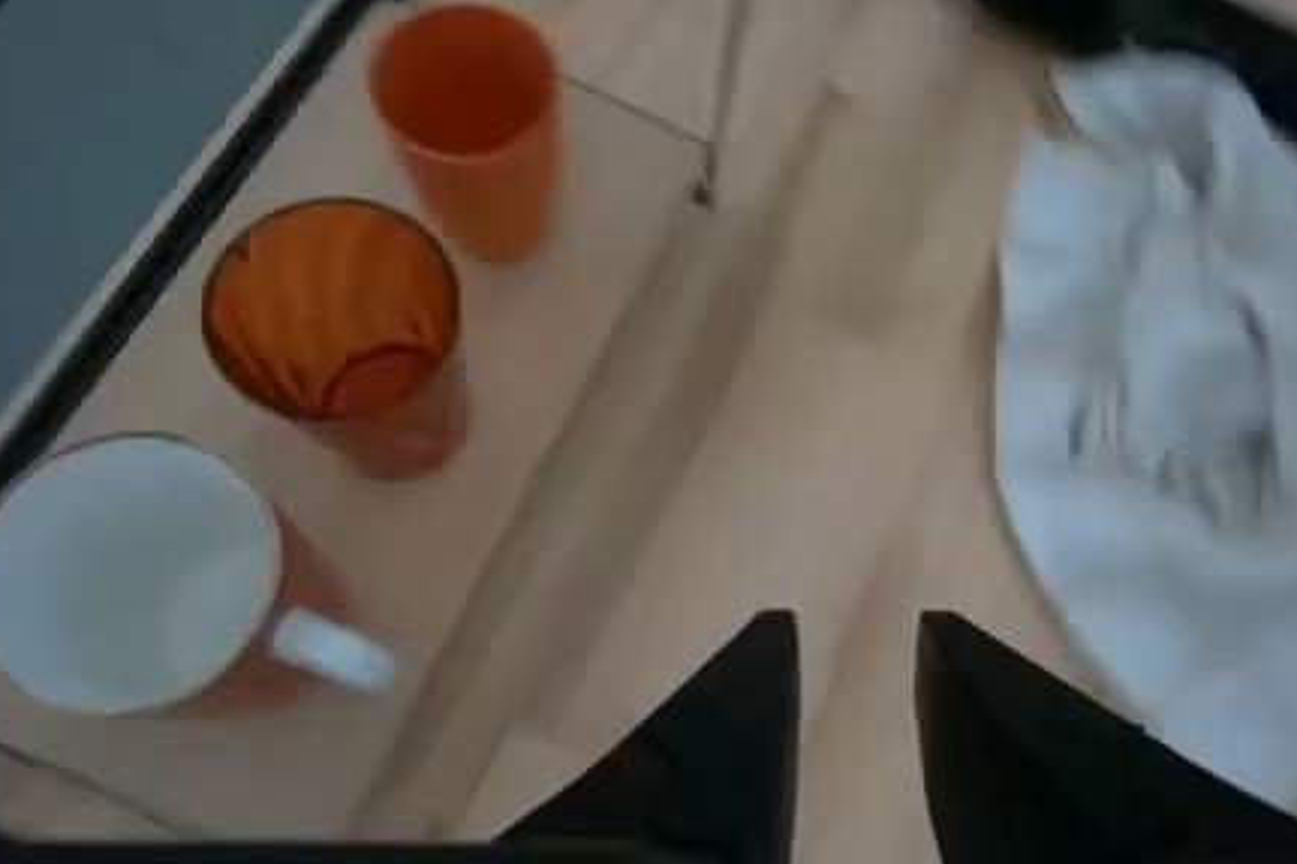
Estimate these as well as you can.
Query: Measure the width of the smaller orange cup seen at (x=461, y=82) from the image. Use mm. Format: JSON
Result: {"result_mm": 74}
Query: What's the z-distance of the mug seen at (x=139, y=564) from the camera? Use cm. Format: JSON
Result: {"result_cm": 31.2}
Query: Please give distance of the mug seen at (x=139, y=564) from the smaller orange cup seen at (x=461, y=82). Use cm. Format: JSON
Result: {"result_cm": 24.9}
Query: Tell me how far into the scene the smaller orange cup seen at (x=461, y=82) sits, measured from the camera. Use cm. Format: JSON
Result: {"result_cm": 43.4}
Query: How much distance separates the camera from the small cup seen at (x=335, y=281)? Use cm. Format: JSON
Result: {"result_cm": 38.4}
